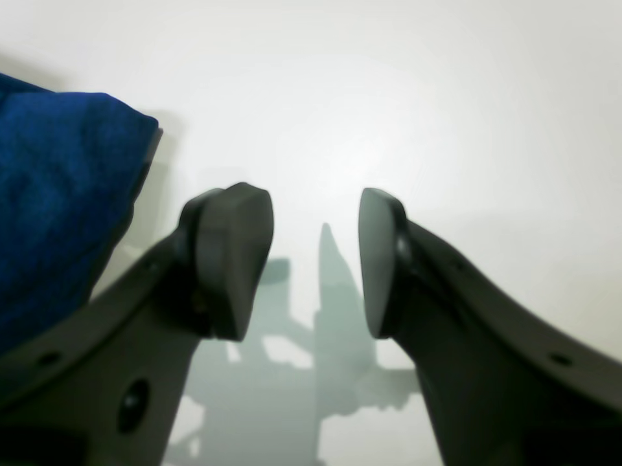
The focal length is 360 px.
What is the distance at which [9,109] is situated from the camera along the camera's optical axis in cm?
15.4

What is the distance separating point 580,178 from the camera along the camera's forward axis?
0.175m

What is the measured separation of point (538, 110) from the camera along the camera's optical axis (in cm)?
17.4

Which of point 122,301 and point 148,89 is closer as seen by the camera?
point 122,301

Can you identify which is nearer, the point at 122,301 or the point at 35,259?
the point at 122,301

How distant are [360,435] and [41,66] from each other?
250mm

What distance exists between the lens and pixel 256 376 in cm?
18.7

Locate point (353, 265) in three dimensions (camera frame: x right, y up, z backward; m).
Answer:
(0.022, -0.017, -0.182)

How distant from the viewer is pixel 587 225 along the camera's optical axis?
0.580 feet

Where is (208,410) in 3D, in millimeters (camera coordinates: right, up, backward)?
(-54, -94, -189)

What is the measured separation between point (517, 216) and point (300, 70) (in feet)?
0.433

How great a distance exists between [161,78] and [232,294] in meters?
0.142

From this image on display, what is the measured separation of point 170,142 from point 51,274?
79 mm

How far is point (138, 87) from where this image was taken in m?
0.180

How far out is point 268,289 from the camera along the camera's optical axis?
18.4 centimetres

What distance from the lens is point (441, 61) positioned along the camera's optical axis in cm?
17.4

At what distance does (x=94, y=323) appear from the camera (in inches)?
2.54

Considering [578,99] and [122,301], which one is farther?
[578,99]

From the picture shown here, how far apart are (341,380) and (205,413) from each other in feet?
0.241

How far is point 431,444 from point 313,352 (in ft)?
0.262

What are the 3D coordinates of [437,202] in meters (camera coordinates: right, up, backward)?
(0.064, 0.016, -0.178)
